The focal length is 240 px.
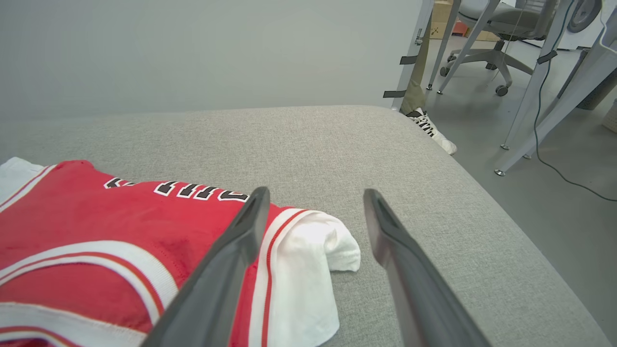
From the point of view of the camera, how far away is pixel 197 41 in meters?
0.51

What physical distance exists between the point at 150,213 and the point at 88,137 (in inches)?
9.41

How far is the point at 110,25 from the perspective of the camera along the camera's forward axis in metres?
0.47

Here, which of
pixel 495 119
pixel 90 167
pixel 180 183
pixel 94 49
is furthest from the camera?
pixel 495 119

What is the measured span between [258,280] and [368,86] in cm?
61.7

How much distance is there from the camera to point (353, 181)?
0.907ft

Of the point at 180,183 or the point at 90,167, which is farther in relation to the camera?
the point at 90,167

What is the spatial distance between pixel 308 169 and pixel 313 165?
1.2cm

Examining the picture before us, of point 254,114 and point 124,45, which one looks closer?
point 254,114

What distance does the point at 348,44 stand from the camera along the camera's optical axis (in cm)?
56.9

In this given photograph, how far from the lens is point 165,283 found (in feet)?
0.46

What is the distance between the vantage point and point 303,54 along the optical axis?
1.864ft

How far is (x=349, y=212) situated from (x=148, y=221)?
6.84 inches

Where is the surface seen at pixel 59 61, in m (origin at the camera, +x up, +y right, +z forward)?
(0.244, -0.550, 0.491)

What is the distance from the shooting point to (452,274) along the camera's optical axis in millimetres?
204

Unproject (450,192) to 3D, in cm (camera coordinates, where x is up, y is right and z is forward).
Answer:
(-2.5, 17.3, 28.4)

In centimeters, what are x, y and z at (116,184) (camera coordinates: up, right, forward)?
(-1.1, -17.9, 21.6)

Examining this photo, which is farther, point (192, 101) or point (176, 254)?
point (192, 101)

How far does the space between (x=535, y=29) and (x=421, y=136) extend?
1.64 meters

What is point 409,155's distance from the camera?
13.11 inches

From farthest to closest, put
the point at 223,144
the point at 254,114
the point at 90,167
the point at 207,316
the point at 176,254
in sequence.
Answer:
the point at 254,114 > the point at 223,144 > the point at 90,167 > the point at 176,254 > the point at 207,316

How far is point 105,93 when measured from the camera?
0.55 metres

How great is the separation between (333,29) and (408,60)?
0.22 meters
